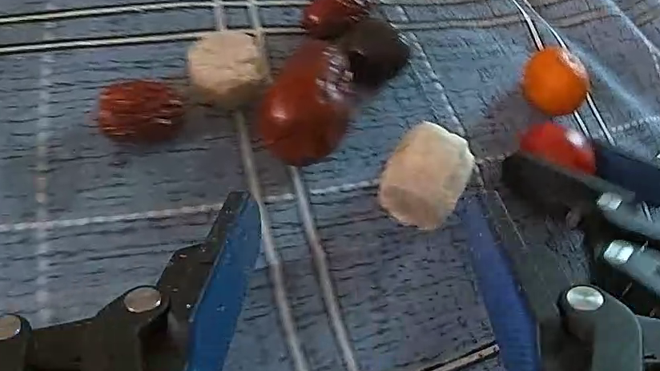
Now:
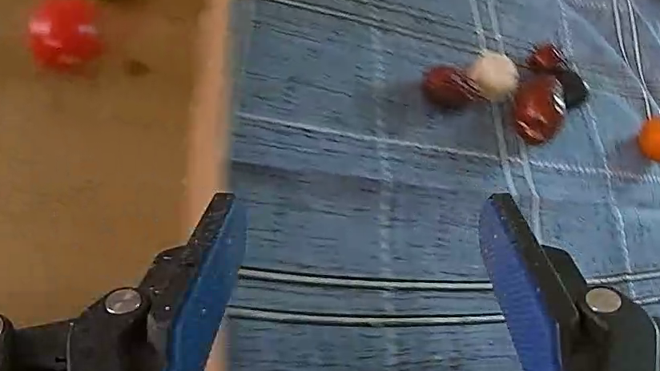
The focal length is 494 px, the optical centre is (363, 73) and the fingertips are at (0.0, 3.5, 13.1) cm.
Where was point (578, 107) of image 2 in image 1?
[404, 71]
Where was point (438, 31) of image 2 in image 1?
[145, 26]
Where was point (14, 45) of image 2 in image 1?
out of view
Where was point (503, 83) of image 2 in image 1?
[225, 80]
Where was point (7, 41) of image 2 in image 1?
out of view
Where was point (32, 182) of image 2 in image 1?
out of view
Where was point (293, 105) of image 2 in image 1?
out of view
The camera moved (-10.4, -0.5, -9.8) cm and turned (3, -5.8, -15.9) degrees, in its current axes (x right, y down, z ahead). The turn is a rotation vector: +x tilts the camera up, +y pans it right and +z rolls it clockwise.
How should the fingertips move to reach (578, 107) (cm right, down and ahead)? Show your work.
Match in image 1: (404, 71)
Lens distortion: too large to triangulate
Estimated depth ≈ 29.9 cm
Right of the camera ≈ 13.9 cm
Down from the camera ≈ 2.2 cm
Offset = (right, down, depth) − fingertips = (13.9, 2.2, 29.9) − (0.0, 3.5, 13.1) = (13.9, -1.3, 16.8) cm
Between the fingers? no
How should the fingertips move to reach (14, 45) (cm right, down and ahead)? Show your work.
Match in image 1: out of view, so can't triangulate
Estimated depth ≈ 17.0 cm
Right of the camera ≈ -14.8 cm
Down from the camera ≈ -1.2 cm
Offset = (right, down, depth) − fingertips = (-14.8, -1.2, 17.0) − (0.0, 3.5, 13.1) = (-14.8, -4.7, 3.9) cm
Between the fingers? no
